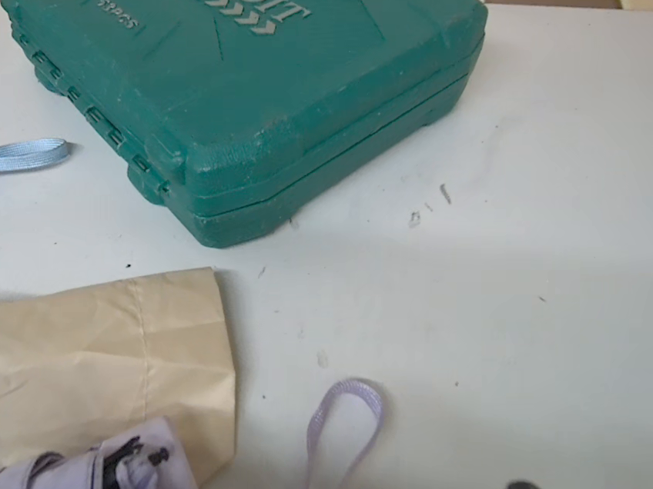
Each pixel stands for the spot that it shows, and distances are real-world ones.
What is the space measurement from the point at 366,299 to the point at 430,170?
0.090 meters

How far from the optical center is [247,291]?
0.225 metres

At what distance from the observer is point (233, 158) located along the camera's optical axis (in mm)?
203

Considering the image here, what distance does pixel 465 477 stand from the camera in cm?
18.6

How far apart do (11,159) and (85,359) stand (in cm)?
15.1

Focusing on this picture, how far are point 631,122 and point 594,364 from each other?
0.164 meters

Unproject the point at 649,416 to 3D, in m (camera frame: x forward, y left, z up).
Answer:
(0.208, -0.107, -0.055)

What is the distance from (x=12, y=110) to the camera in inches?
11.93

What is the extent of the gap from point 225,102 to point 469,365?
0.457 feet

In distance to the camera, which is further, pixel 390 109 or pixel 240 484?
pixel 390 109

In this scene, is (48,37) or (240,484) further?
(48,37)

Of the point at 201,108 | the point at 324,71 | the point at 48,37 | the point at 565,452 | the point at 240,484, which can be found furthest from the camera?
the point at 48,37

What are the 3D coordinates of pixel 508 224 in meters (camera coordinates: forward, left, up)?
(0.265, -0.081, 0.009)

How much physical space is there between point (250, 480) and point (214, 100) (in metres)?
0.143

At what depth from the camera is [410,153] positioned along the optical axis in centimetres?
29.5

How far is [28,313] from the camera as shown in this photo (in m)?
0.165

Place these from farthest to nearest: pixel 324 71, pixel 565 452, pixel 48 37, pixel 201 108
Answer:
pixel 48 37
pixel 324 71
pixel 201 108
pixel 565 452

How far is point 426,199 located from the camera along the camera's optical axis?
271mm

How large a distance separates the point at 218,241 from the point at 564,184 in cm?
17.5

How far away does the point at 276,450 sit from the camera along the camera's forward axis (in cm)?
18.4

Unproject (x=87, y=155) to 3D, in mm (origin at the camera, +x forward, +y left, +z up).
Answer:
(278, 139, 48)

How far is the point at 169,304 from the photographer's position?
193 mm

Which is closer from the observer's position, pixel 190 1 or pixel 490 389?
pixel 490 389
